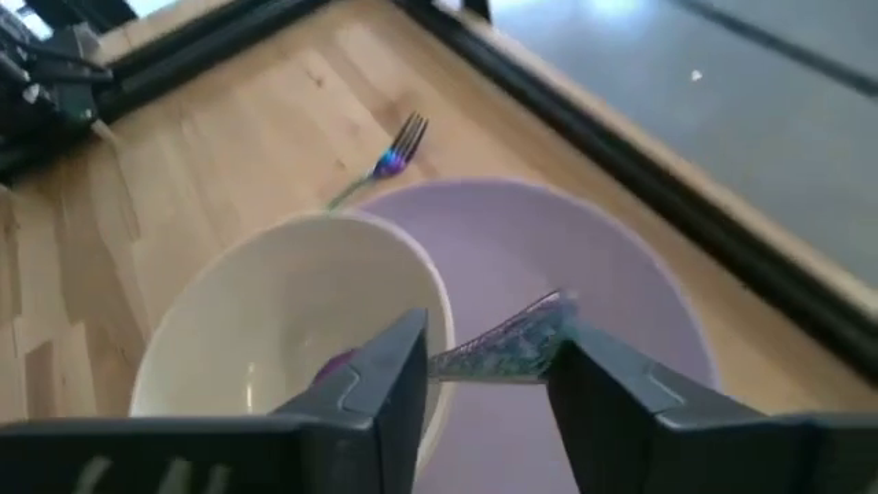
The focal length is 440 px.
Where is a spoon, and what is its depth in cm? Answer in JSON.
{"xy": [512, 346], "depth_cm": 9.3}
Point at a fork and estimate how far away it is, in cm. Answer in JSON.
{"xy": [384, 158], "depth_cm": 33.9}
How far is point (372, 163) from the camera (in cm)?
35.1
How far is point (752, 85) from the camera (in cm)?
144.5
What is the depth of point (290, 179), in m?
0.362
